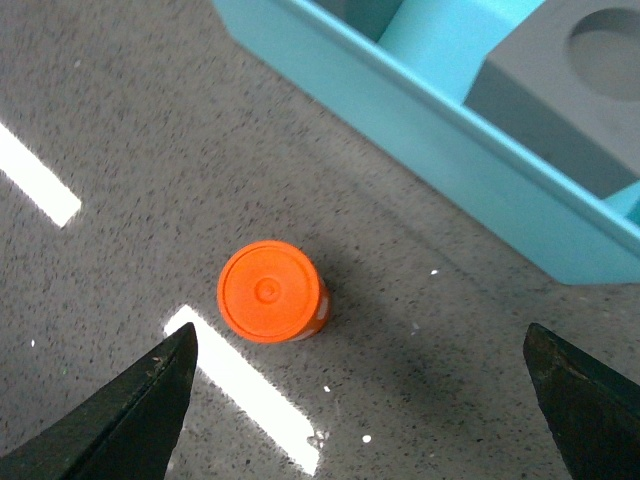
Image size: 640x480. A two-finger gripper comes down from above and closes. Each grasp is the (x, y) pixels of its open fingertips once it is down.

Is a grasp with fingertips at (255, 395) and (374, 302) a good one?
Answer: No

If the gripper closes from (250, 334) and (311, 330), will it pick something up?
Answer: No

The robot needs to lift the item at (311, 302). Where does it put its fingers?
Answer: [[249, 357], [310, 237]]

